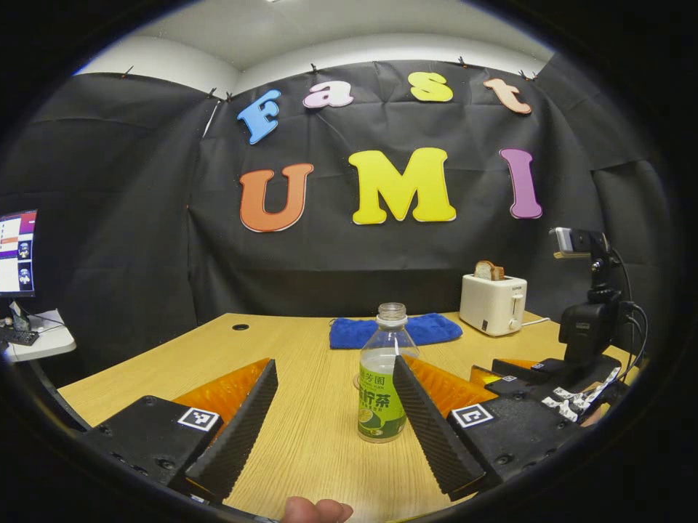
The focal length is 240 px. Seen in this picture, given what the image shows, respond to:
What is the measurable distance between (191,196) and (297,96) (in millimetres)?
716

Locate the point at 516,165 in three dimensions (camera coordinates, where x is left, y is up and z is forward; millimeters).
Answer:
(-625, 401, 622)

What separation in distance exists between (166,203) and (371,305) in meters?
0.91

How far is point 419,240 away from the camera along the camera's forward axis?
2.295ft

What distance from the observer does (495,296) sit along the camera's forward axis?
1.563ft

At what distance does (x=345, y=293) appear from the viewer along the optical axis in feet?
2.42

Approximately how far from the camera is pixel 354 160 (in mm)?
733

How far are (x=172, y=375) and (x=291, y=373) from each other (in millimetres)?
242

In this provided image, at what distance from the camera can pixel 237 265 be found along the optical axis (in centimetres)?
78.1

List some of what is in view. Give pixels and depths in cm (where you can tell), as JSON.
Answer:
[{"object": "folded blue terry towel", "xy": [434, 328], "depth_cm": 54.7}, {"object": "light wood-grain desk", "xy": [303, 436], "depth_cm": 20.6}, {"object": "clear plastic water bottle", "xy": [382, 374]}, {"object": "white two-slot toaster", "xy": [494, 303], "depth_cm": 47.9}]

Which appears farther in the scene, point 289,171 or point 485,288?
point 289,171

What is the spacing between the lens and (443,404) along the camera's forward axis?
0.08m

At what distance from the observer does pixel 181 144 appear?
0.73 metres

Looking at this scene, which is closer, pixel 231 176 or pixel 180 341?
pixel 180 341

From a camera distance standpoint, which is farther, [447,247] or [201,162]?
[201,162]

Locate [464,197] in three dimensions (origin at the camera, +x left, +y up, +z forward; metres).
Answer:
(-0.387, 0.240, 0.679)

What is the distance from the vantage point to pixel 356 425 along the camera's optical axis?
0.23 meters

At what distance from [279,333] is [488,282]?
1.874ft
